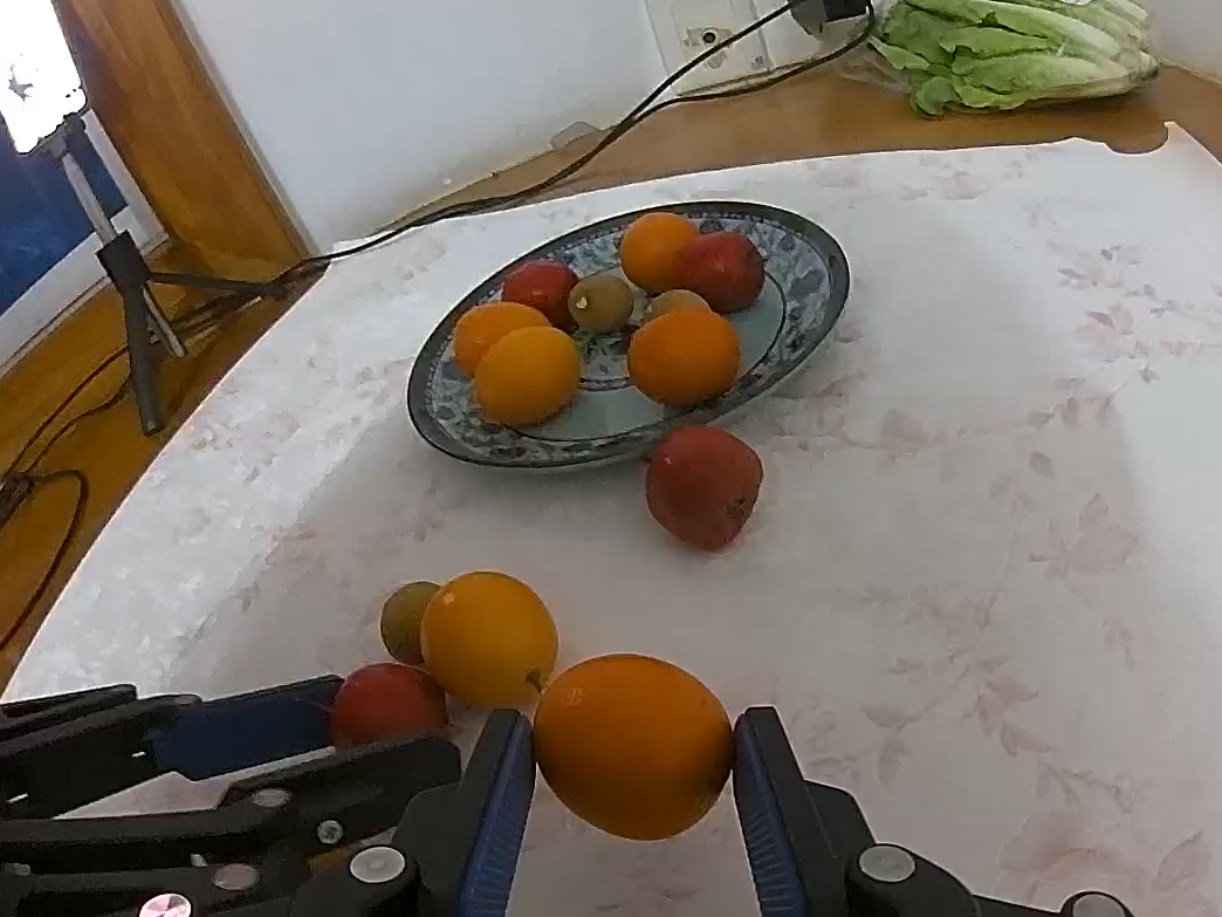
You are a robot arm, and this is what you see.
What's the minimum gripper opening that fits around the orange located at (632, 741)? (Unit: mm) around 33 mm
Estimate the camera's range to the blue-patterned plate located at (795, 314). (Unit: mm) around 249 mm
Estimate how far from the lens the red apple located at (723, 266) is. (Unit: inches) around 9.8 in
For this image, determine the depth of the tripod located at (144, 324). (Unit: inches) around 16.9 in
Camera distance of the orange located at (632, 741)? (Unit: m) around 0.110 m
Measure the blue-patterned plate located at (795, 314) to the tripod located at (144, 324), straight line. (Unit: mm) around 467 mm
